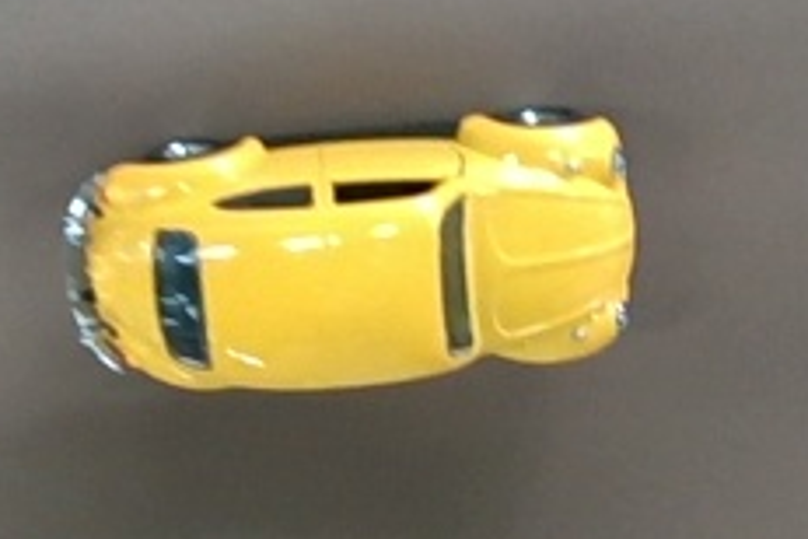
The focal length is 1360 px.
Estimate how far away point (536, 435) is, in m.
0.284
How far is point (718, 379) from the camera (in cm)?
28.2
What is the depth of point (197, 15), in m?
0.261
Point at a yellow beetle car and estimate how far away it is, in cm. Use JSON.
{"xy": [344, 257], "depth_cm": 23.8}
